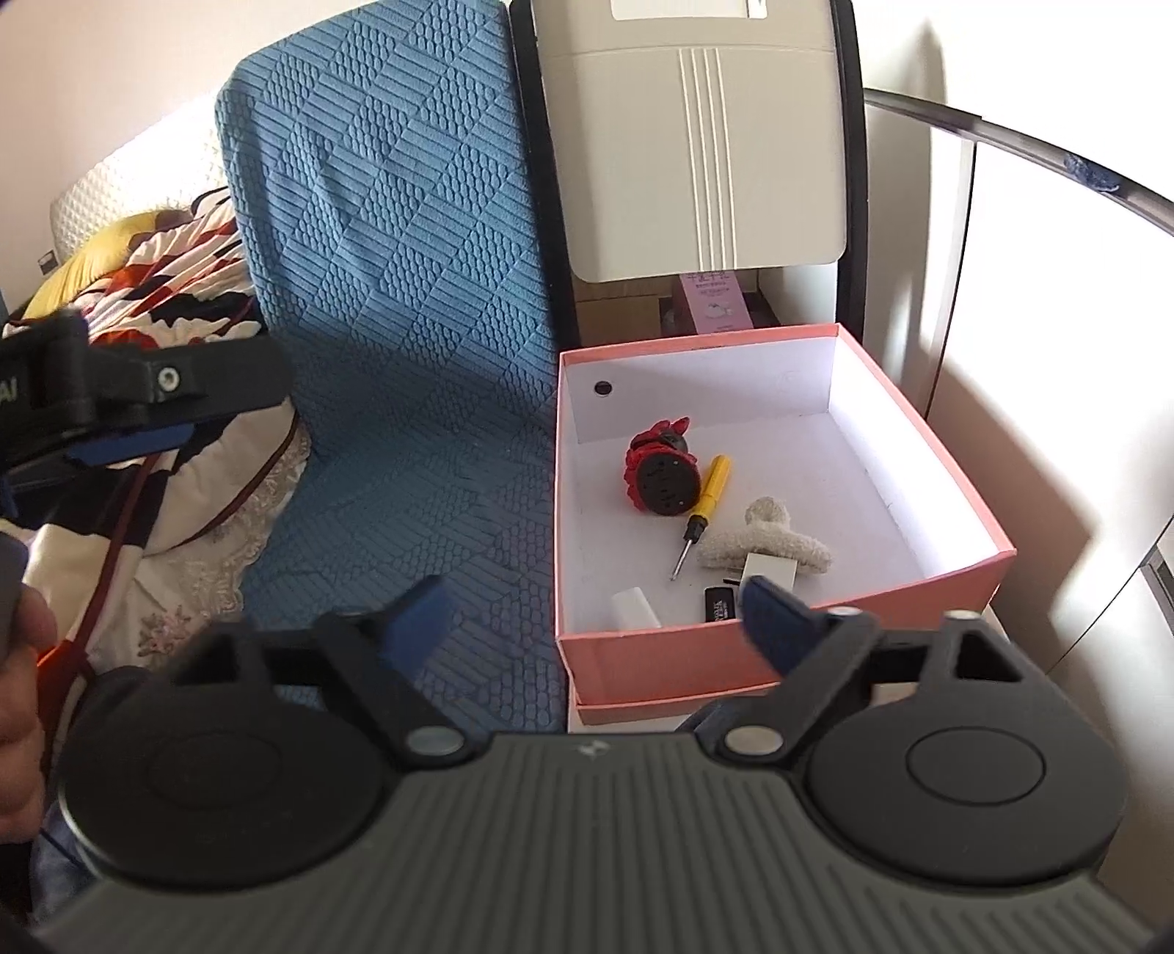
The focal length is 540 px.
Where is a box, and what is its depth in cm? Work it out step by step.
Location: (706, 299)
Edge pixels: (673, 306), (744, 299)
Apparent size = √((744 − 673)² + (306 − 299)²) = 71 px
Actual size ≈ 20.0 cm
Depth = focal length × actual size ÷ apparent size = 540 × 20.0 ÷ 71 = 152.1 cm
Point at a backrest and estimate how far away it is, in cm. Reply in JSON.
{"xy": [373, 140], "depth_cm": 45.9}
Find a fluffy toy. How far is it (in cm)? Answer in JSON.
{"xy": [768, 531], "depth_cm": 43.1}
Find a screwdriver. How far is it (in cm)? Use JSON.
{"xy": [719, 472], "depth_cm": 53.3}
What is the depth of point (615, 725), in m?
0.356
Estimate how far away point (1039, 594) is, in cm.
39.4
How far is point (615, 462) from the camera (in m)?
0.585
